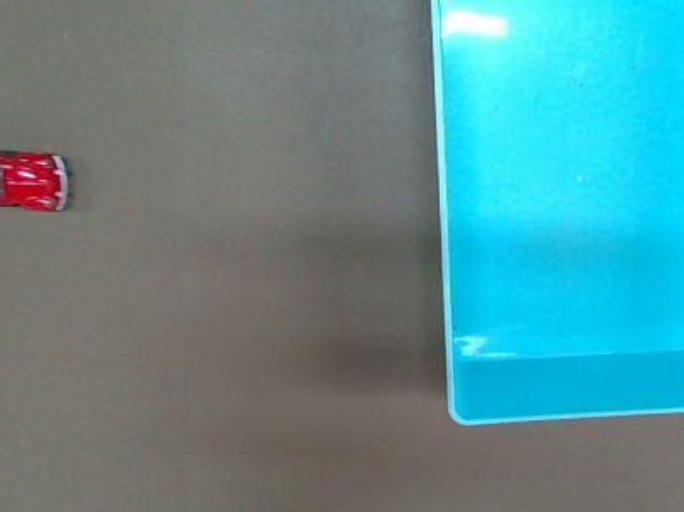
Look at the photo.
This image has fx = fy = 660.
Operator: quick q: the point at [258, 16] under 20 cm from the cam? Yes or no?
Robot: no
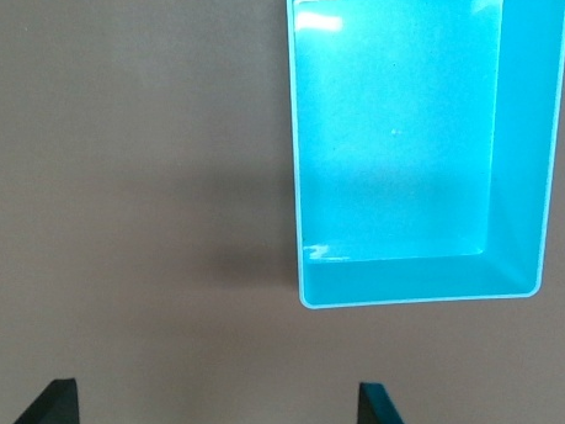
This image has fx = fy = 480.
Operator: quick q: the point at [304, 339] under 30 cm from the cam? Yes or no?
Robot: no
